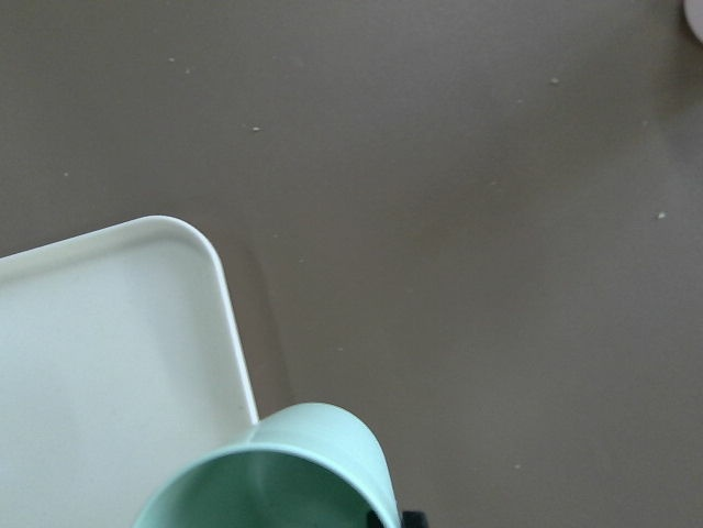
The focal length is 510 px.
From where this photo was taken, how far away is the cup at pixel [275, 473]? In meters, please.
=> around 0.223 meters
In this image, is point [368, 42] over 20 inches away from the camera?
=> no
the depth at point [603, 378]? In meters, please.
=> around 0.233 meters
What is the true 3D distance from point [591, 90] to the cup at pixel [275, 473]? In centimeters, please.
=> around 22.7 centimeters
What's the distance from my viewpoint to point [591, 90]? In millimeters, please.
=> around 237 millimeters
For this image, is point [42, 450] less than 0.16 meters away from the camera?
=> no
